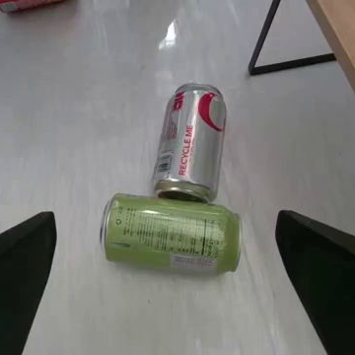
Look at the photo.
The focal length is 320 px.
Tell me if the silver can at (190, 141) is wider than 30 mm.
Yep
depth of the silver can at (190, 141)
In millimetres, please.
305 mm
